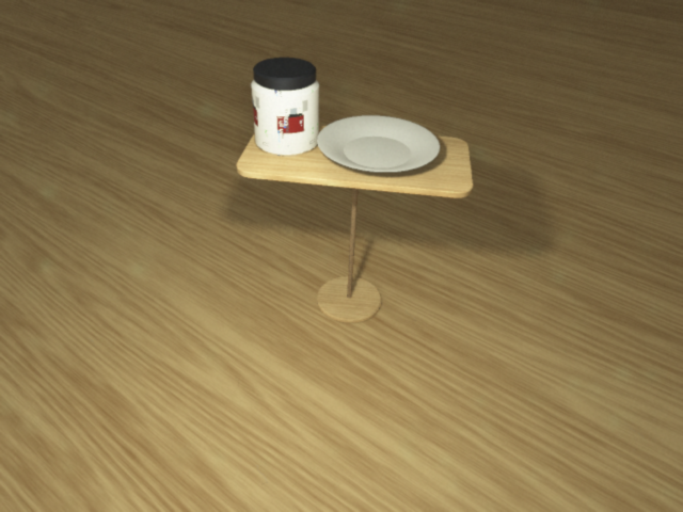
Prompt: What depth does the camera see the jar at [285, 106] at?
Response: 611 millimetres.

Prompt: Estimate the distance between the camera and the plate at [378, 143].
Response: 684 millimetres.

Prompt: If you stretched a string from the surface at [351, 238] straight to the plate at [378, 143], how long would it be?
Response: 138 millimetres.

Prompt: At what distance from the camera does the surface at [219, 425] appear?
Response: 647 millimetres.

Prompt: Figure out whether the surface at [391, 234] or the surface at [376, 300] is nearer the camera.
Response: The surface at [376, 300].

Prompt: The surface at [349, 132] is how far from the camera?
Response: 693 millimetres.

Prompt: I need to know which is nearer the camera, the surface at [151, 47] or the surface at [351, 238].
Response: The surface at [351, 238].

